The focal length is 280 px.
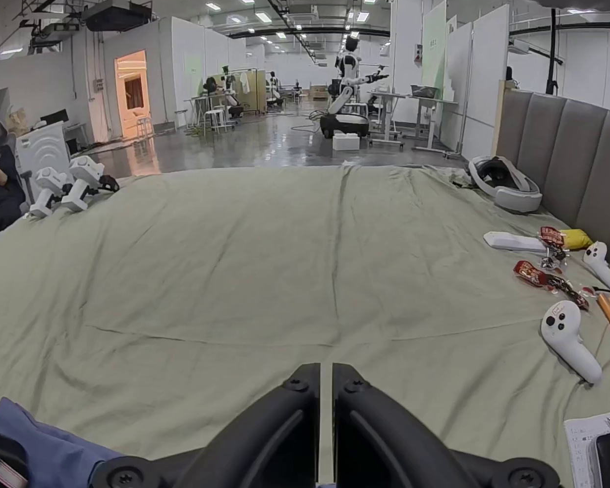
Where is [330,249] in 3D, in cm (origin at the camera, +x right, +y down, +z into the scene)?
(4.5, 0.9, 50.0)

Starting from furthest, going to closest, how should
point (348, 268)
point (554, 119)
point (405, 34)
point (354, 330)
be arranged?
1. point (405, 34)
2. point (554, 119)
3. point (348, 268)
4. point (354, 330)

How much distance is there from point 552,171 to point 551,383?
26.28 inches

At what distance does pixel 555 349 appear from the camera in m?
0.26

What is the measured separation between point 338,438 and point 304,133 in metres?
4.77

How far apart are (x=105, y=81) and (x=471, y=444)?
8.65 meters

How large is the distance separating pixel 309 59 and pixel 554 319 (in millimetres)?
7192

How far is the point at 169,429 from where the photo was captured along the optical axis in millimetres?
222

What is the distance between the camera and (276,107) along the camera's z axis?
6.24 meters

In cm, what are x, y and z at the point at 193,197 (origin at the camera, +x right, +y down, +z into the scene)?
(-32.0, -13.5, 75.9)

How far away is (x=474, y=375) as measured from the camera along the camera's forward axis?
10.27 inches

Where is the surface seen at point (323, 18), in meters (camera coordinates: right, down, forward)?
(0.352, -5.743, 5.637)

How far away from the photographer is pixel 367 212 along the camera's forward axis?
2.058 feet

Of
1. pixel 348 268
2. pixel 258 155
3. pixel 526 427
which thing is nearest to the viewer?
pixel 526 427

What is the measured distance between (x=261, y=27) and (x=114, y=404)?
7.97 metres

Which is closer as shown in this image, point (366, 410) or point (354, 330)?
point (366, 410)

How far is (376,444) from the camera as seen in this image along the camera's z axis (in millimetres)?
60

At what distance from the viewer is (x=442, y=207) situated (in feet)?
2.13

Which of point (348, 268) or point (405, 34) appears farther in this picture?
point (405, 34)

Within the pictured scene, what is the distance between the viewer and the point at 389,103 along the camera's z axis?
3.65 meters

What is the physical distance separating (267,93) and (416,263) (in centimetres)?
688.0

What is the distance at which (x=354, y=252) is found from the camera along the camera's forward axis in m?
0.49

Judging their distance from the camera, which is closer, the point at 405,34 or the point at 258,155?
the point at 258,155
